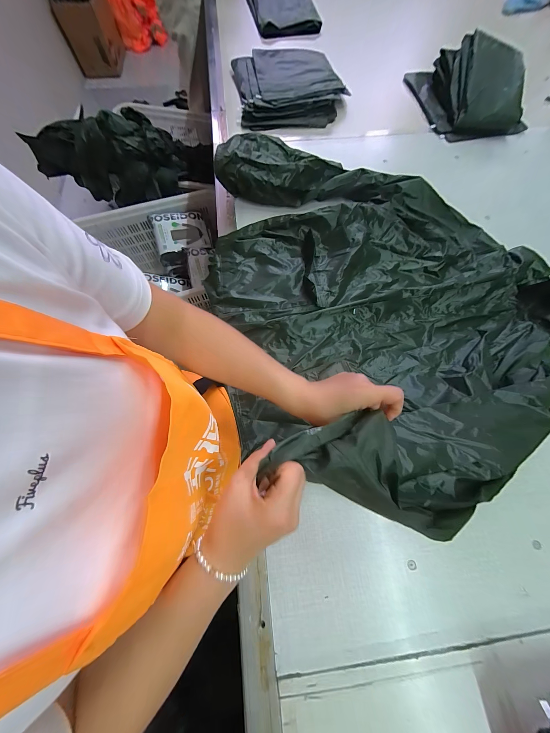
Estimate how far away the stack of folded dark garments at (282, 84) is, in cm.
82.8
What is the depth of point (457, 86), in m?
0.738
